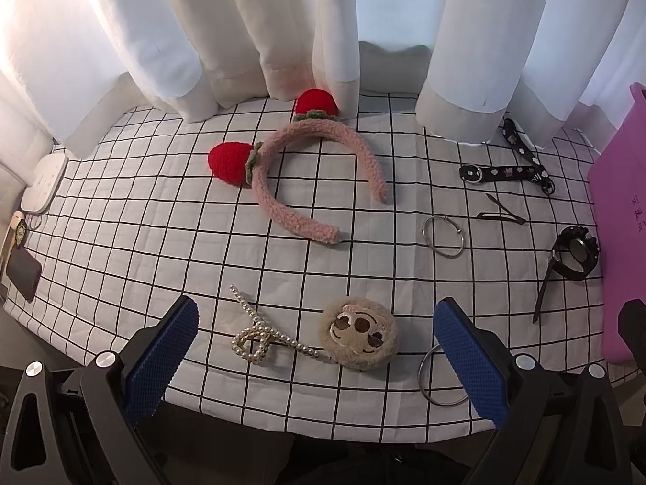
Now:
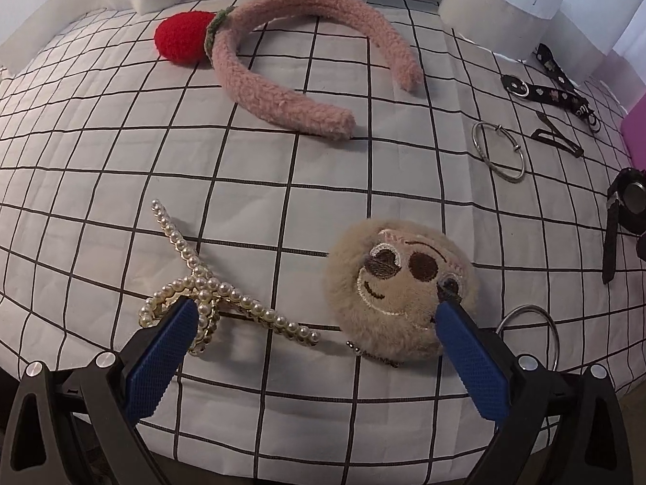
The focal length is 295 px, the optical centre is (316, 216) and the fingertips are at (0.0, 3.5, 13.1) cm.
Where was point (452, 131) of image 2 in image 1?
[408, 228]
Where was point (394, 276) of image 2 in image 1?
[346, 329]
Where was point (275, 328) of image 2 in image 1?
[298, 349]
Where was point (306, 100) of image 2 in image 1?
[312, 223]
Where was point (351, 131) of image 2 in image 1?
[339, 240]
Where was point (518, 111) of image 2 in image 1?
[469, 196]
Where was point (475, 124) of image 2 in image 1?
[427, 219]
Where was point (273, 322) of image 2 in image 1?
[296, 347]
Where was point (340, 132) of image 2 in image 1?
[332, 241]
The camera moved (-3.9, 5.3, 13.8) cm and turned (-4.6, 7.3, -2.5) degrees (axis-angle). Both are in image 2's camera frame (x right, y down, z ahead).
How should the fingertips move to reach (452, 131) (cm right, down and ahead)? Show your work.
In image 1: (408, 228)
Lens distortion: too large to triangulate
Depth ≈ 19.4 cm
Right of the camera ≈ 10.0 cm
Down from the camera ≈ -6.3 cm
Offset = (right, down, depth) - fingertips = (10.0, -6.3, 19.4) - (0.0, 3.5, 13.1) = (10.0, -9.8, 6.3) cm
Is that point where the fingertips would close? no
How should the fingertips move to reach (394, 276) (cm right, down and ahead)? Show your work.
In image 1: (346, 329)
Lens distortion: small
Without the rotation = (346, 329) rotated by (4.6, -7.3, 2.5) degrees = (304, 303)
Parallax in x = 304 - 394 = -90 px
Pixels from centre = 304 - 316 = -12 px
Depth = (focal length * move right - pixels from centre * move ahead) / parallax = (295 * (-3.9) - (-12) * 13.8) / (-90) = (-1150.5 - (-165.6)) / (-90) = -984.9 / (-90) = 10.9 cm
Right of the camera = (x - centre x) * depth / focal length = (394 - 316) * 10.9 / 295 = 2.9 cm
Down from the camera = (y - centre y) * depth / focal length = (276 - 216) * 10.9 / 295 = 2.2 cm
Offset = (right, down, depth) - fingertips = (2.9, 2.2, 10.9) - (0.0, 3.5, 13.1) = (2.9, -1.3, -2.2) cm
Is that point where the fingertips would close? maybe
